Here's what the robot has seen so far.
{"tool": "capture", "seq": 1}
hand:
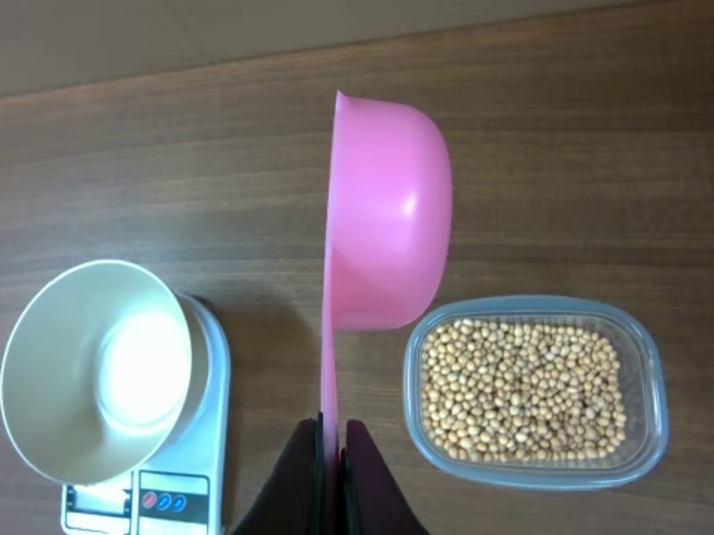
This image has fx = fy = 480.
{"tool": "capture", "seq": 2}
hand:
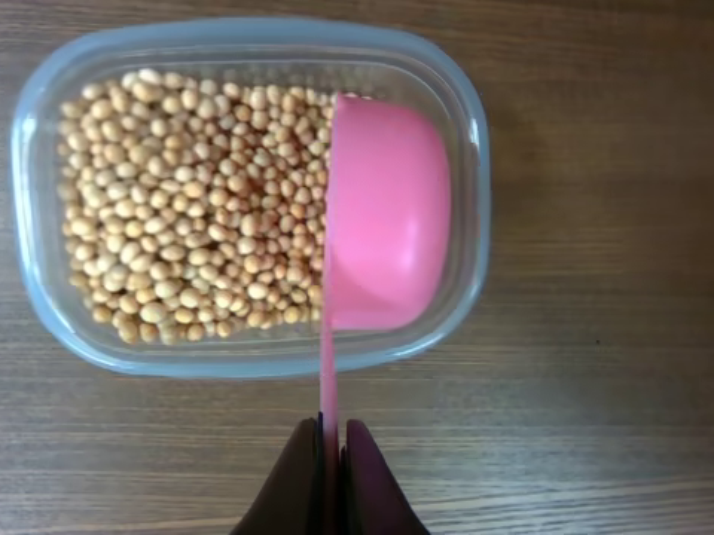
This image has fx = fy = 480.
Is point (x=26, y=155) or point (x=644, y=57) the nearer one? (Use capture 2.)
point (x=26, y=155)
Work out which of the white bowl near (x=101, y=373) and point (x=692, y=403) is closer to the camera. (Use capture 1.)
point (x=692, y=403)
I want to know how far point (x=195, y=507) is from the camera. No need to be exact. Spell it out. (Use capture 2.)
twenty-four centimetres
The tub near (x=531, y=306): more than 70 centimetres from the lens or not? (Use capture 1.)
nope
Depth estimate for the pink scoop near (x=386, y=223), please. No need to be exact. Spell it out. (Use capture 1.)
ten centimetres
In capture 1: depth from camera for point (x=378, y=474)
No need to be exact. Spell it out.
seven centimetres
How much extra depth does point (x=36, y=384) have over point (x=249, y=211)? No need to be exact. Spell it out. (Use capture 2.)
five centimetres
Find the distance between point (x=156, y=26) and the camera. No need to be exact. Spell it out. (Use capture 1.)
forty-eight centimetres
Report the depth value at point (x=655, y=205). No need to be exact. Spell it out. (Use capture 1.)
forty centimetres
